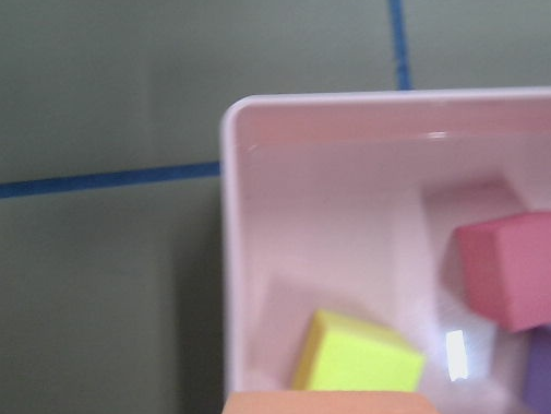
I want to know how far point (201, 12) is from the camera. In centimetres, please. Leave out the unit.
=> 35.7
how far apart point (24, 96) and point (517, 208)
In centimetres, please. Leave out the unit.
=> 35.4
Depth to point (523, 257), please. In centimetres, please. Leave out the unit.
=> 30.2
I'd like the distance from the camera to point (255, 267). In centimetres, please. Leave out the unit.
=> 35.4
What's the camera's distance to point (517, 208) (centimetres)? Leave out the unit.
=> 36.4
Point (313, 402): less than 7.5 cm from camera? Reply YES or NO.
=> NO
